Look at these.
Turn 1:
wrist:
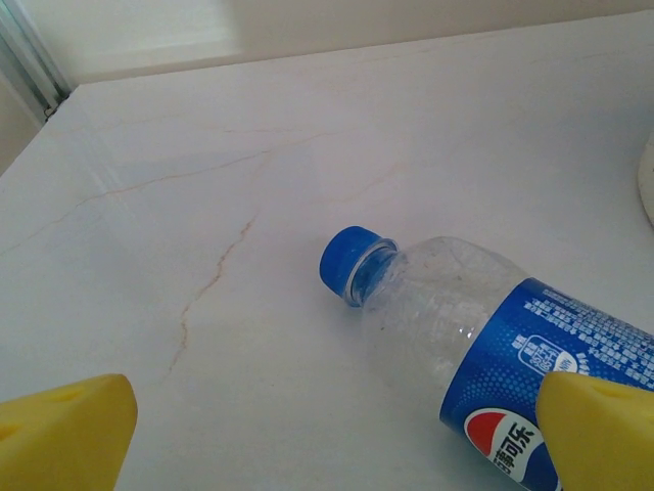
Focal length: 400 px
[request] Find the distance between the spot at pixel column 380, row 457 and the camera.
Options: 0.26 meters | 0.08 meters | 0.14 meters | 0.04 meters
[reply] 0.14 meters
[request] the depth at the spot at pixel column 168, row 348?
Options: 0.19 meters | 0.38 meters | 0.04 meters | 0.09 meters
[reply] 0.19 meters
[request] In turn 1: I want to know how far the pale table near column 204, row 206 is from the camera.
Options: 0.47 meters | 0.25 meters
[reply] 0.25 meters
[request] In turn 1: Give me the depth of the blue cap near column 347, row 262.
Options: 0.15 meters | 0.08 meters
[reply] 0.15 meters
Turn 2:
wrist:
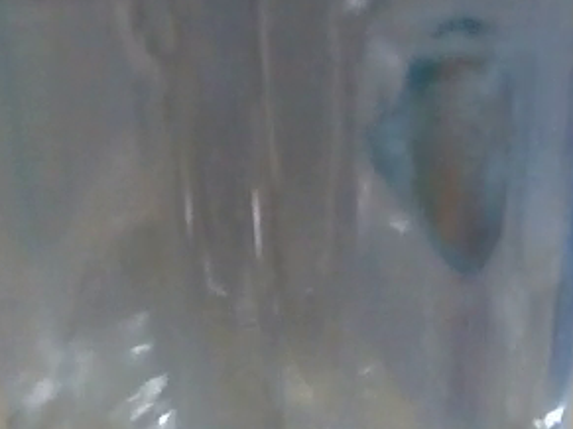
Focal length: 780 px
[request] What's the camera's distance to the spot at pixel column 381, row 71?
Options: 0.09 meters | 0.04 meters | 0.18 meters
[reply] 0.09 meters
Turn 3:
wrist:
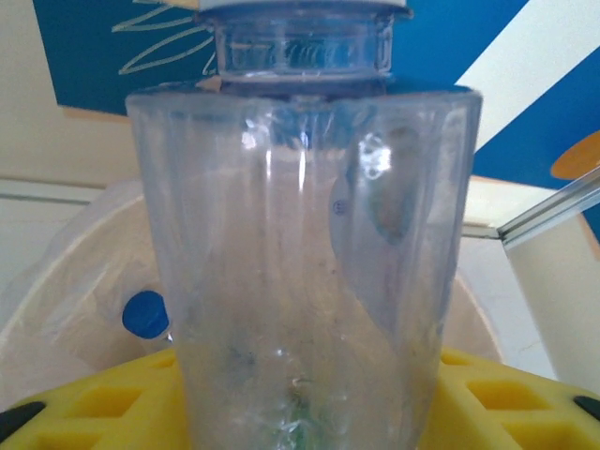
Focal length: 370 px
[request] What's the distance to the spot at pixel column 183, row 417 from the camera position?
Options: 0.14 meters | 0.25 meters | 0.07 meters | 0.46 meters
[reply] 0.07 meters
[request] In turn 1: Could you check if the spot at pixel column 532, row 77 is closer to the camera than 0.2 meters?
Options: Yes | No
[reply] No
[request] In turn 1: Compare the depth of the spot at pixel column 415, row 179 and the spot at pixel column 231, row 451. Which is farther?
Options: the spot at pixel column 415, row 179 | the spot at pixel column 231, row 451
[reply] the spot at pixel column 415, row 179
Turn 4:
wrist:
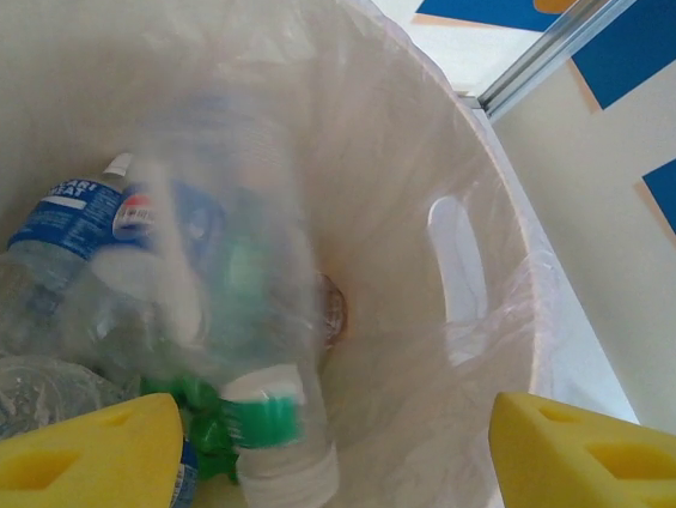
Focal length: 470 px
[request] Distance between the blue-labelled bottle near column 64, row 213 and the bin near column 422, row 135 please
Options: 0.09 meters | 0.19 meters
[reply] 0.19 meters
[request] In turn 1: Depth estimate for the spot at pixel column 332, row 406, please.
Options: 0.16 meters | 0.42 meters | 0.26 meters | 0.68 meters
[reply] 0.16 meters
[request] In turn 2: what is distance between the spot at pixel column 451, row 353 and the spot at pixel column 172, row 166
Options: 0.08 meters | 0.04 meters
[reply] 0.04 meters
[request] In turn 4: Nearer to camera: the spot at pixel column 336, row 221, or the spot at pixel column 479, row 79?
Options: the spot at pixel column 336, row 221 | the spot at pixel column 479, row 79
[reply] the spot at pixel column 336, row 221
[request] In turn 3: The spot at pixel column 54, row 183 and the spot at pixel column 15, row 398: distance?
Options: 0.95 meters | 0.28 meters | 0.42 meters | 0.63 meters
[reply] 0.42 meters
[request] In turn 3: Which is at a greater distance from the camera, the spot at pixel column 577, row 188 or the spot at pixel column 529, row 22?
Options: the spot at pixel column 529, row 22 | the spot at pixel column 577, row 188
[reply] the spot at pixel column 577, row 188
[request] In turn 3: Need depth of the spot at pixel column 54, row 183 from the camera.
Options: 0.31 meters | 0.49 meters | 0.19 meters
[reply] 0.49 meters
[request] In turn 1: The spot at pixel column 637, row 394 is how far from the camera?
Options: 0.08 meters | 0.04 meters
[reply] 0.08 meters
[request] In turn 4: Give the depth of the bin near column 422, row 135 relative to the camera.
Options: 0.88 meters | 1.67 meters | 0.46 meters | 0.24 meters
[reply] 0.24 meters
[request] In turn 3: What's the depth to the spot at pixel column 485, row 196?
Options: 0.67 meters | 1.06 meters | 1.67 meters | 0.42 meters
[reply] 0.67 meters
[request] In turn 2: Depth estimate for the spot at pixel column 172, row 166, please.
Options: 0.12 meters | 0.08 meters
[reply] 0.08 meters
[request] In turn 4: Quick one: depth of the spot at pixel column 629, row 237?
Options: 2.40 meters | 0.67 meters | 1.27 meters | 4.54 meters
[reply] 0.67 meters
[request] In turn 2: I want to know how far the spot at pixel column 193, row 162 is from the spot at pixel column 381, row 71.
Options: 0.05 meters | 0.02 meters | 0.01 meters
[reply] 0.02 meters
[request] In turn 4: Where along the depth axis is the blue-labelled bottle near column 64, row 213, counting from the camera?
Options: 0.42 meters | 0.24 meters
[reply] 0.24 meters
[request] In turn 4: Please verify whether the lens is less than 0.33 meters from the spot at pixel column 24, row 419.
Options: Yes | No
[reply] Yes
